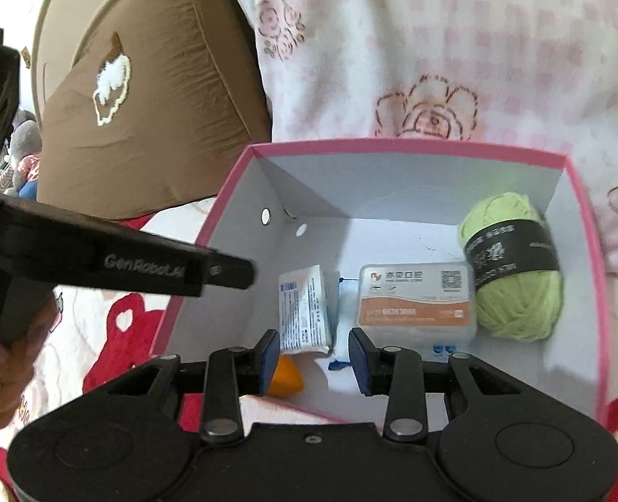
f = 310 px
(1) Can you tell how far the brown cushion @ column 146, row 101 is from the camera?
Solution: 330 millimeters
(2) Can you tell how far the pink box @ column 420, row 149 is from the camera?
Solution: 227 millimeters
(3) Can you tell how far pixel column 532, row 357 is from the camera?
Solution: 200 millimeters
(4) Can you tell how far the orange-and-white card case @ column 415, row 303 is from the camera?
Solution: 210 millimeters
(5) Can you tell how far the green yarn ball @ column 512, row 269 is from the camera?
Solution: 184 millimeters
(6) Can you tell how far the white tissue pack @ column 306, row 307 is from the camera?
Solution: 268 millimeters
(7) Is the distance from the camera to the pink rose pillow @ column 441, row 59 greater than the distance to pixel column 350, row 239?
Solution: nope
